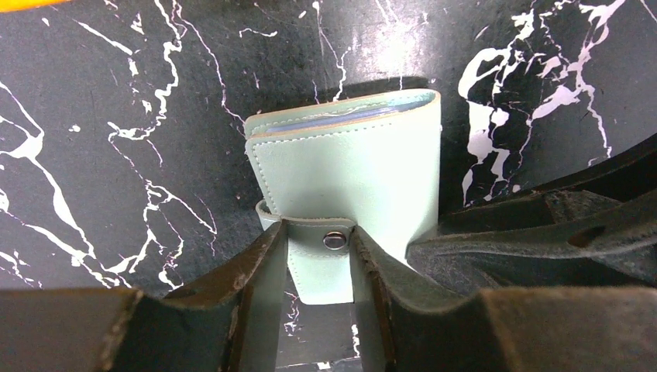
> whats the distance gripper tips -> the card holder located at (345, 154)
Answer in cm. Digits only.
3.8
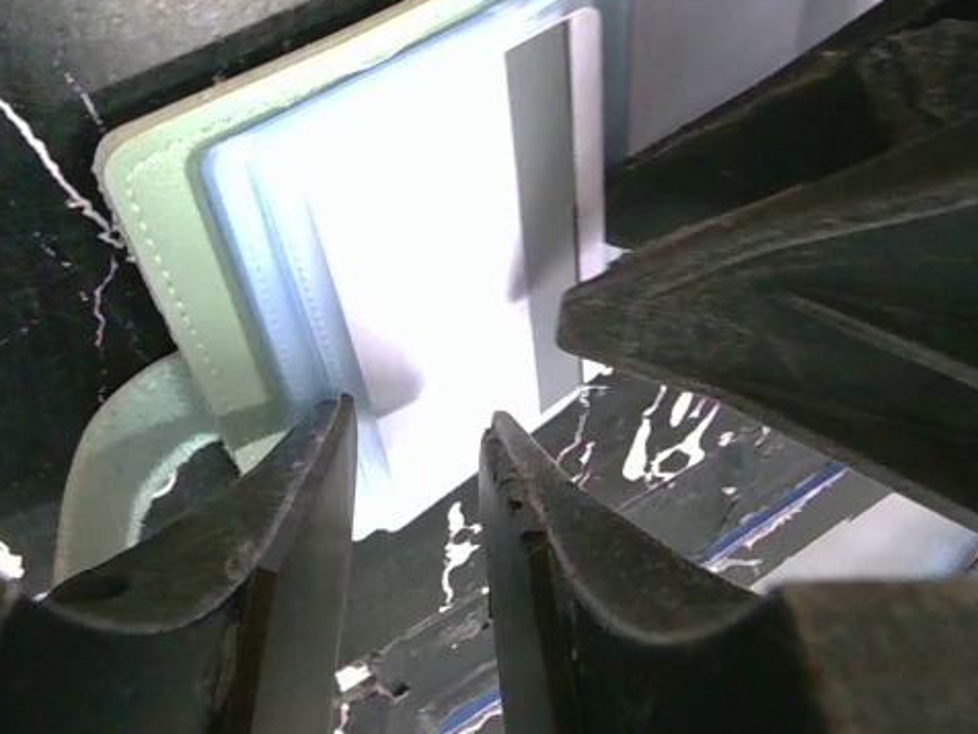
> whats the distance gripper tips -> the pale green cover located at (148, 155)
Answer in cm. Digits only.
6.1
